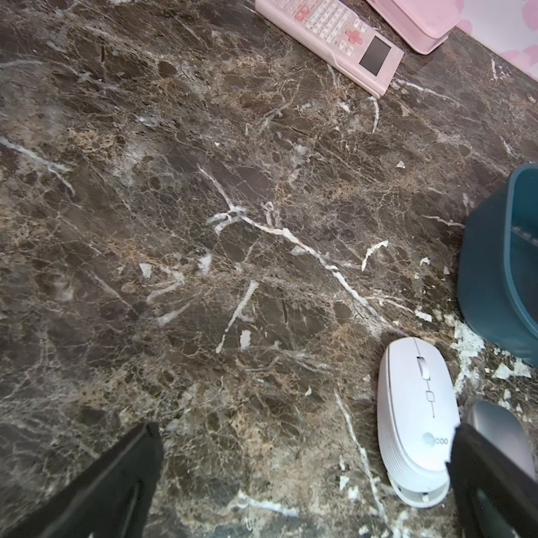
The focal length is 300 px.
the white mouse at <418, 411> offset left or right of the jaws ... 8.1 centimeters right
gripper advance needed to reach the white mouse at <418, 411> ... 8.2 centimeters
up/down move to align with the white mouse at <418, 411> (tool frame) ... 9.0 centimeters down
